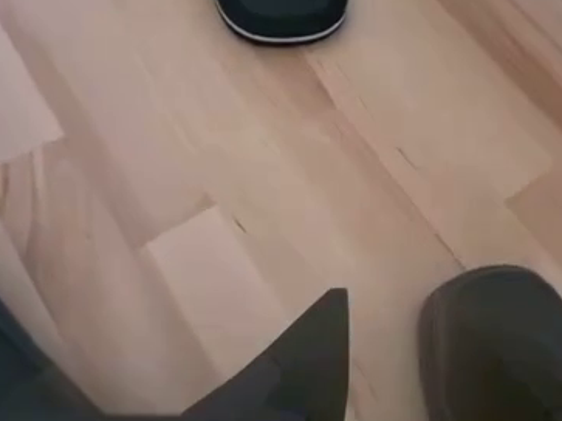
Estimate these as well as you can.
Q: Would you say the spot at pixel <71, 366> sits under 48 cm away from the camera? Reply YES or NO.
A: YES
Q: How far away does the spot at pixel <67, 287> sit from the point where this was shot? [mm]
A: 257 mm, roughly.
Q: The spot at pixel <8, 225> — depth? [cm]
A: Close to 27.0 cm.
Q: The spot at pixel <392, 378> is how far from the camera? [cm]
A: Roughly 23.9 cm.
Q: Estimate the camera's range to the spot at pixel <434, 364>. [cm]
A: Its depth is about 22.8 cm.
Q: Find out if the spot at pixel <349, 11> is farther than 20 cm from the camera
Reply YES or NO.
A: YES
